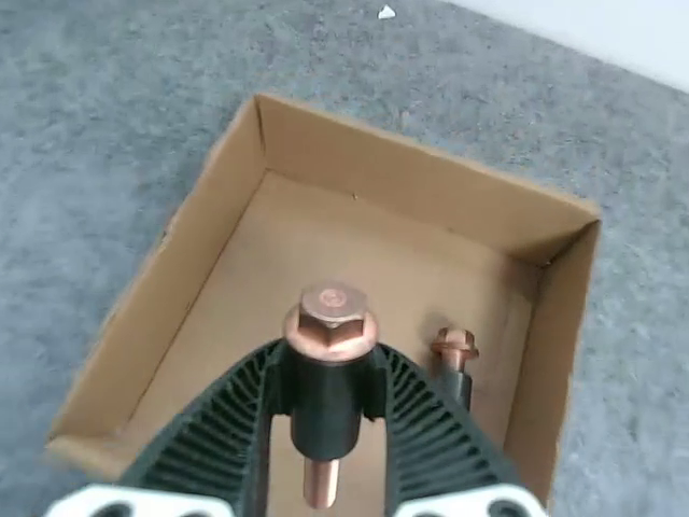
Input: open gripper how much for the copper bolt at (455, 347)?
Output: Close to 0.7in.
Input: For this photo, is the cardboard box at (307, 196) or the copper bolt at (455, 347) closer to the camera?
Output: It looks like the copper bolt is nearer.
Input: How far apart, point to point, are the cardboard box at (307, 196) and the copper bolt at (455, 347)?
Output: I'd say 4.2in.
